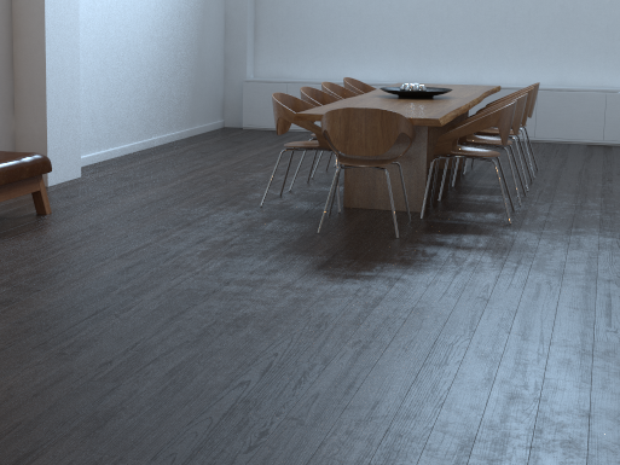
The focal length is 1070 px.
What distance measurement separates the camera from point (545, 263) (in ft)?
20.9

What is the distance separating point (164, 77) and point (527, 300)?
7.00 m

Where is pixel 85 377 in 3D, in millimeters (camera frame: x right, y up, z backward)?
(-877, -567, -4140)

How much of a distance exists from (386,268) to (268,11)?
8078 millimetres

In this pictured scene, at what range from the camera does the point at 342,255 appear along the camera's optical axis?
6.43 m

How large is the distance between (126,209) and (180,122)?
4.62m

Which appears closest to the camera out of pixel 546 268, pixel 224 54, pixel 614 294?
pixel 614 294

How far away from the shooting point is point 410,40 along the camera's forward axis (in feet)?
43.2

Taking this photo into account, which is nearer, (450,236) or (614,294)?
(614,294)

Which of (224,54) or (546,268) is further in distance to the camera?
(224,54)

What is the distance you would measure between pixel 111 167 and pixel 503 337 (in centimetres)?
577

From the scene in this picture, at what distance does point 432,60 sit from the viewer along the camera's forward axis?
43.2 ft

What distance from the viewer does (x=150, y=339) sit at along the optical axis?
4.65 metres

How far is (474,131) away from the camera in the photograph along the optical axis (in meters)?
7.45

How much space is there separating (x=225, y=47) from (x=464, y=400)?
32.8 ft

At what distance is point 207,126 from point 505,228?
6351 millimetres

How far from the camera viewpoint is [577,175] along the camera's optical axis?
995 centimetres

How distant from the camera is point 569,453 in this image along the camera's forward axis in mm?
3615

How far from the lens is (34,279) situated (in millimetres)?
5626

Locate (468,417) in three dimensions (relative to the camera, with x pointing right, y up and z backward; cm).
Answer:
(55, -65, -390)

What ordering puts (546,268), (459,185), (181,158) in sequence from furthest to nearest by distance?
(181,158), (459,185), (546,268)

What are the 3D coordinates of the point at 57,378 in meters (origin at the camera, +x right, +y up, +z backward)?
(-0.98, -0.57, -4.12)

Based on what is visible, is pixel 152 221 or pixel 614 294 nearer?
pixel 614 294
